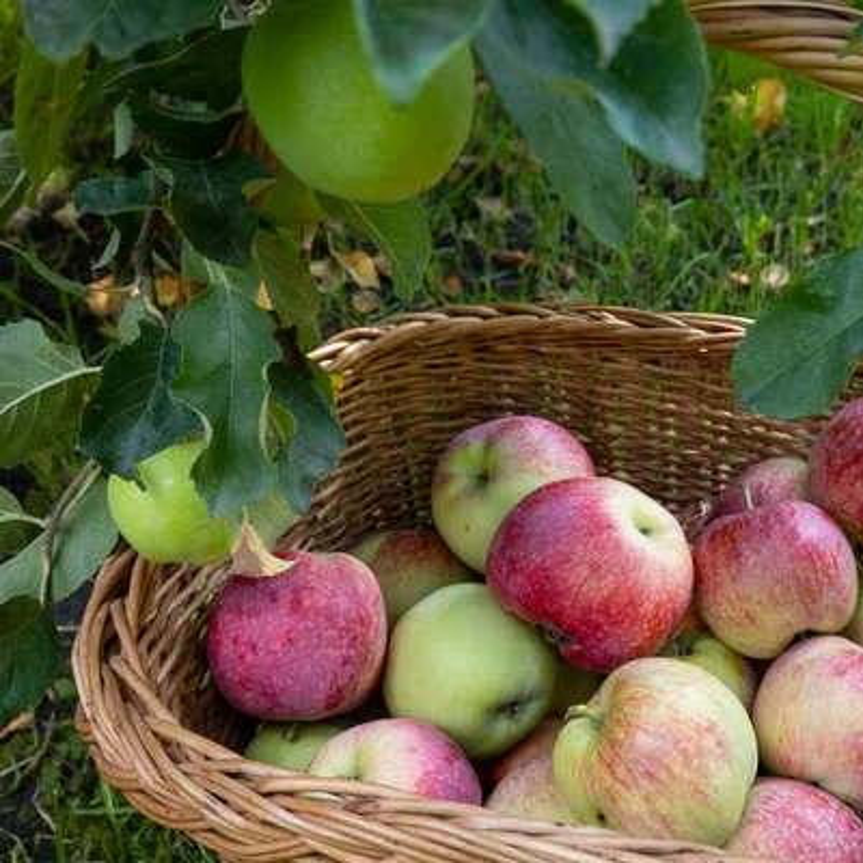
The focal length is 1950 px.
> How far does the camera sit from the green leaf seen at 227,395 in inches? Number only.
24.9
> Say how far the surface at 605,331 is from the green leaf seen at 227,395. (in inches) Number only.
12.2
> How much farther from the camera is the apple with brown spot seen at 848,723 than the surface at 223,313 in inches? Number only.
4.7
